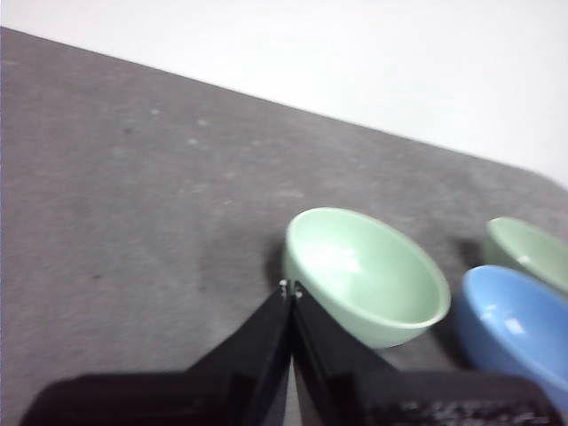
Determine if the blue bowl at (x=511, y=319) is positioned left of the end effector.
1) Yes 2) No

2

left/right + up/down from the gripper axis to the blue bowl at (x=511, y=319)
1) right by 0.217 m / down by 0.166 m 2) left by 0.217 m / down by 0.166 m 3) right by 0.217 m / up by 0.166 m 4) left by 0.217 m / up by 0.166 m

1

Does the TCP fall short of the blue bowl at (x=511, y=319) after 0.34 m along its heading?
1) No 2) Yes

1

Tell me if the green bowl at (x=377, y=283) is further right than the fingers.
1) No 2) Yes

2

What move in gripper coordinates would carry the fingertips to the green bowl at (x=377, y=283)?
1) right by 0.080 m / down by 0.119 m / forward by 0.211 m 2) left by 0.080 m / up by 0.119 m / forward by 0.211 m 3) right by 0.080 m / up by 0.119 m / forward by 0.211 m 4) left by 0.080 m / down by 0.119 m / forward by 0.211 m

1

